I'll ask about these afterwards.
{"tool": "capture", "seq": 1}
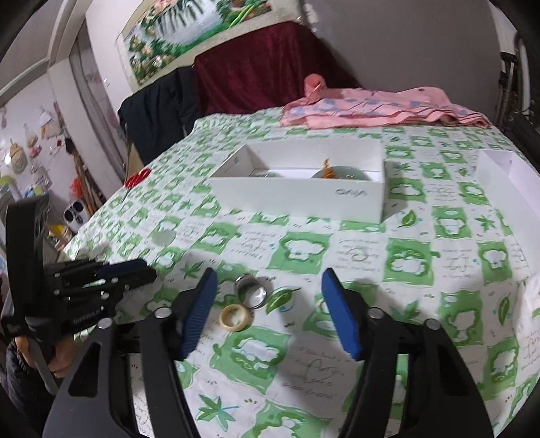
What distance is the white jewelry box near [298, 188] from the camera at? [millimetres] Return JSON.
{"value_mm": 186}
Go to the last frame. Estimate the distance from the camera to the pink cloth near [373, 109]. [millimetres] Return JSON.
{"value_mm": 367}
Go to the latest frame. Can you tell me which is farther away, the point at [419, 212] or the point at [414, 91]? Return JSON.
{"value": "point at [414, 91]"}
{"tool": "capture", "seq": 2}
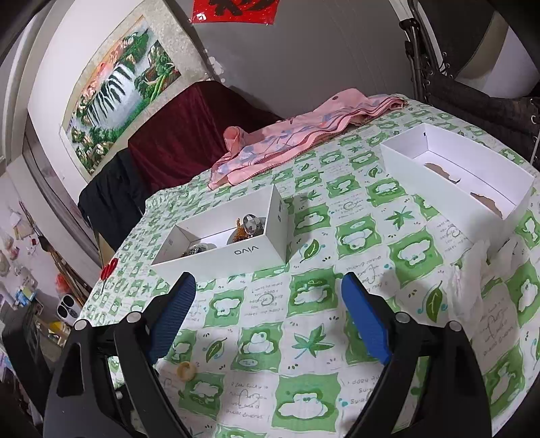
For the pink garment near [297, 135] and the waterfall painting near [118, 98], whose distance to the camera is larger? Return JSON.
{"value": "waterfall painting"}
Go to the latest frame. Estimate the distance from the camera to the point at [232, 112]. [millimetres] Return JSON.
{"value_mm": 626}
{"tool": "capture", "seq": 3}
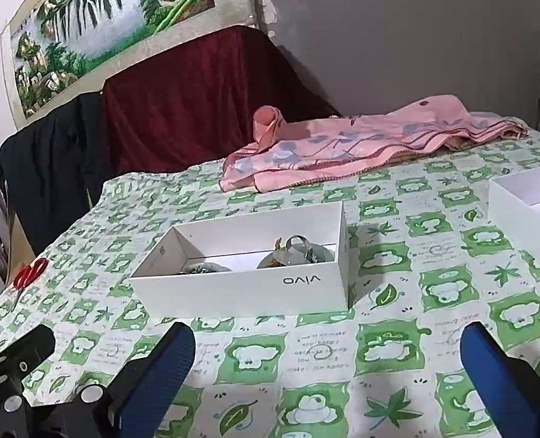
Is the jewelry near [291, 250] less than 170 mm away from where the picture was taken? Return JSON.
{"value": false}
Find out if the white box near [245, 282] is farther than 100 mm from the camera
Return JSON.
{"value": true}
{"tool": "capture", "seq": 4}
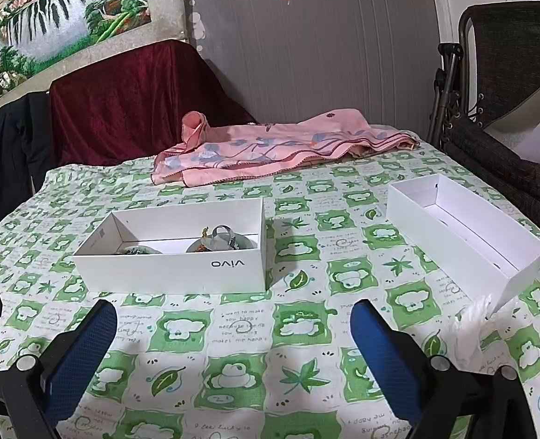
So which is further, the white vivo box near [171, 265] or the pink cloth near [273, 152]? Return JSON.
{"value": "pink cloth"}
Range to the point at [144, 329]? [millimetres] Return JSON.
{"value_mm": 203}
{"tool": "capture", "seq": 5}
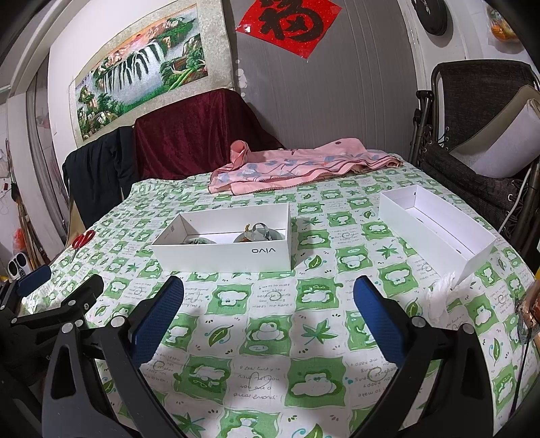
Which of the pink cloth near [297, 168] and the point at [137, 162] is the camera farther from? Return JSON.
{"value": "point at [137, 162]"}
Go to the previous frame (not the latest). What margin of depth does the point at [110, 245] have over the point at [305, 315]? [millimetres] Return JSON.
{"value_mm": 83}
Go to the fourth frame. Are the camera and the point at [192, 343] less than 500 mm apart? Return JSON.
{"value": true}
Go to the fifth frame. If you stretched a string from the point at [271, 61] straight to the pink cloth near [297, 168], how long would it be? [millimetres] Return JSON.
{"value_mm": 523}
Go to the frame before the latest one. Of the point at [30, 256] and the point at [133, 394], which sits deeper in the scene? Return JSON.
{"value": "point at [30, 256]"}
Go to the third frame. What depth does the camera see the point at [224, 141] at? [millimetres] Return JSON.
{"value_mm": 685}
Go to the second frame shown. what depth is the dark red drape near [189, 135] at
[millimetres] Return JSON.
{"value_mm": 602}
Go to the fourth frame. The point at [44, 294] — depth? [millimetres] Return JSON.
{"value_mm": 238}
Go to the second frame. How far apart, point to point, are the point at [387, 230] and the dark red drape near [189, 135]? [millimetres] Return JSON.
{"value_mm": 635}
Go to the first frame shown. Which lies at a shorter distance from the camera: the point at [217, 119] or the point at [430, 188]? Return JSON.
{"value": "point at [430, 188]"}
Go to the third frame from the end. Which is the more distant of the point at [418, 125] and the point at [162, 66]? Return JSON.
{"value": "point at [162, 66]"}
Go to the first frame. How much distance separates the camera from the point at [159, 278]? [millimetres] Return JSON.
{"value_mm": 190}
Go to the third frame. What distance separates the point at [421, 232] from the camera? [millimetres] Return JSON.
{"value_mm": 281}
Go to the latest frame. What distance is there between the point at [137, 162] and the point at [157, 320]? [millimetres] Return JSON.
{"value_mm": 850}
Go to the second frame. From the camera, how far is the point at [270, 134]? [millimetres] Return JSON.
{"value_mm": 653}
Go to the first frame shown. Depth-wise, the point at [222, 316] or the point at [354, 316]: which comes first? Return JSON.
{"value": "point at [354, 316]"}
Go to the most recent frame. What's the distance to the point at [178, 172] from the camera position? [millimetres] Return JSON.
{"value_mm": 695}
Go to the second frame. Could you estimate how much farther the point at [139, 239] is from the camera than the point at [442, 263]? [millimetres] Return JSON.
{"value_mm": 406}
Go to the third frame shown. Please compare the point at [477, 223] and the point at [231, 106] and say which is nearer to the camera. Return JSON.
{"value": "point at [477, 223]"}
